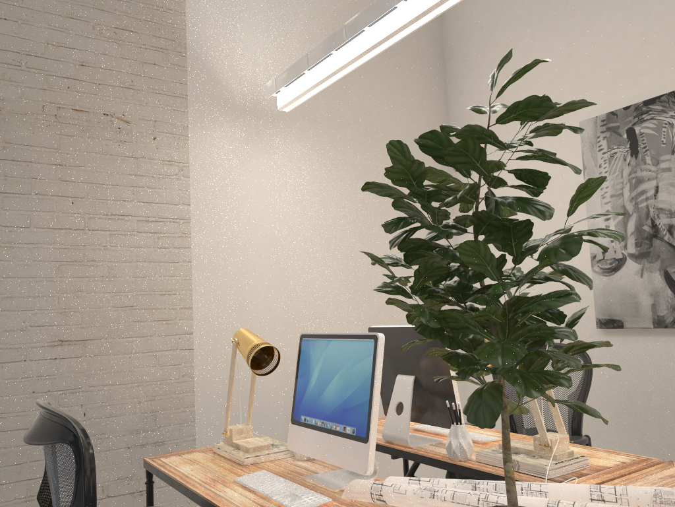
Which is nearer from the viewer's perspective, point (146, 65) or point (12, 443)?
point (12, 443)

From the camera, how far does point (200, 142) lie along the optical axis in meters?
3.21

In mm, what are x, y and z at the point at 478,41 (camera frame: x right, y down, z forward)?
(985, -1539, 4070)

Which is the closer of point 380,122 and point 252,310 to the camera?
point 252,310

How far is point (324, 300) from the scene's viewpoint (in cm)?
356

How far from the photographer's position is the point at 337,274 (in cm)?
363

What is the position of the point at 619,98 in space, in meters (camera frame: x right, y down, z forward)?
(1.55, -0.90, 3.21)

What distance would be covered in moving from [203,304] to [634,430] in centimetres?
240

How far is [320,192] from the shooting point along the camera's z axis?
3.62 m

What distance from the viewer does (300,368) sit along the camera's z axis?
2120mm

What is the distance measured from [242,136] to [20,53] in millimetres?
1151

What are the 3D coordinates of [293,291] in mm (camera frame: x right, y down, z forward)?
(-262, 170, 3445)

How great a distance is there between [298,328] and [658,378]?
76.7 inches

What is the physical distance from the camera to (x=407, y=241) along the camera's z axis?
1202 millimetres

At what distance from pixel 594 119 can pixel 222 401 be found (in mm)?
2583

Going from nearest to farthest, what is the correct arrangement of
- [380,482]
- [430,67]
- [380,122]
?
[380,482], [380,122], [430,67]

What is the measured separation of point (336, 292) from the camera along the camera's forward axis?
3616 millimetres

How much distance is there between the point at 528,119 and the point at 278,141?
2.51m

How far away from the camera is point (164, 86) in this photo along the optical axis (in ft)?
10.3

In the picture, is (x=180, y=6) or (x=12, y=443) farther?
(x=180, y=6)

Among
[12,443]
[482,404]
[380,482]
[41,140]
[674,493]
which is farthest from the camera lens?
[41,140]

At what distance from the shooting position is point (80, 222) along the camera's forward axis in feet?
9.28

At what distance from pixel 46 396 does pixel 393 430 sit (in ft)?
5.20
